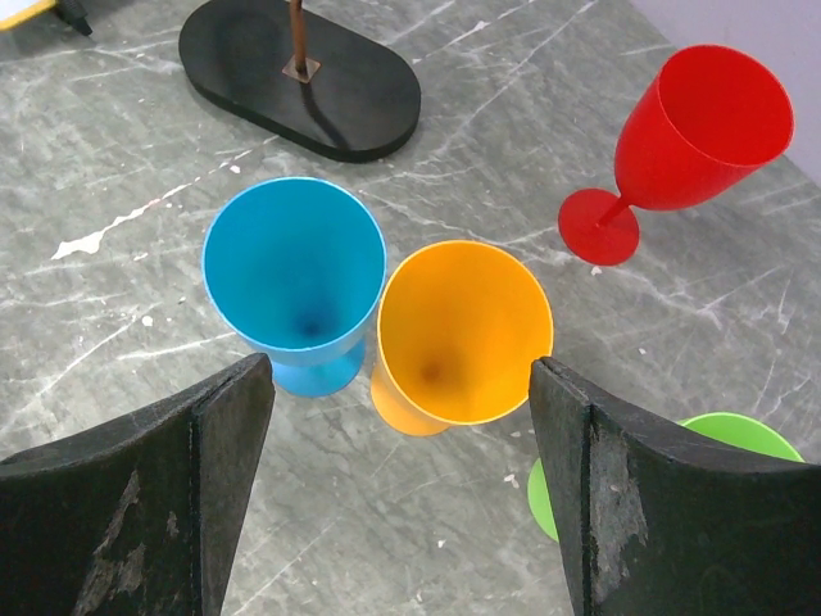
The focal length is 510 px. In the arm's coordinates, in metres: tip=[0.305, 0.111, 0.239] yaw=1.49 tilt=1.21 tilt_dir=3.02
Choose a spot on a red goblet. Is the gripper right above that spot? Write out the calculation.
Red goblet: pixel (711, 121)
Going straight down, the gripper lands at: (392, 398)
Gap right in the image ≈ 0.209 m
Gap up in the image ≈ 0.192 m
Image right, in the arm's axes = (cos(yaw), sin(yaw)) = (cos(1.49), sin(1.49)) = (0.081, 0.997)
Image up, in the arm's axes = (-sin(yaw), cos(yaw)) = (-0.997, 0.081)
Move = gap right × image right + gap up × image up = 0.209 × (0.081, 0.997) + 0.192 × (-0.997, 0.081) = (-0.174, 0.224) m
Target = tip + move = (0.305, 0.111) + (-0.174, 0.224) = (0.131, 0.335) m
Length of the move = √((-0.174)² + 0.224²) = 0.284 m
Lined up (within 0.02 m)? 0.284 ≥ 0.02, so no
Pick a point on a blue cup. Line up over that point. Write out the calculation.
Blue cup: pixel (295, 259)
Going straight down, the gripper lands at: (392, 398)
Gap right in the image ≈ -0.055 m
Gap up in the image ≈ 0.086 m
Image right, in the arm's axes = (cos(yaw), sin(yaw)) = (cos(1.49), sin(1.49)) = (0.081, 0.997)
Image up, in the arm's axes = (-sin(yaw), cos(yaw)) = (-0.997, 0.081)
Move = gap right × image right + gap up × image up = -0.055 × (0.081, 0.997) + 0.086 × (-0.997, 0.081) = (-0.090, -0.048) m
Target = tip + move = (0.305, 0.111) + (-0.090, -0.048) = (0.215, 0.063) m
Length of the move = √((-0.090)² + (-0.048)²) = 0.102 m
Lined up to begin with (within 0.02 m)? 0.102 ≥ 0.02, so no
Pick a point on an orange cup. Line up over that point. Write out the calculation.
Orange cup: pixel (466, 320)
Going straight down, the gripper lands at: (392, 398)
Gap right in the image ≈ 0.046 m
Gap up in the image ≈ 0.055 m
Image right, in the arm's axes = (cos(yaw), sin(yaw)) = (cos(1.49), sin(1.49)) = (0.081, 0.997)
Image up, in the arm's axes = (-sin(yaw), cos(yaw)) = (-0.997, 0.081)
Move = gap right × image right + gap up × image up = 0.046 × (0.081, 0.997) + 0.055 × (-0.997, 0.081) = (-0.051, 0.050) m
Target = tip + move = (0.305, 0.111) + (-0.051, 0.050) = (0.254, 0.161) m
Length of the move = √((-0.051)² + 0.050²) = 0.071 m
Lined up to begin with (within 0.02 m)? 0.071 ≥ 0.02, so no
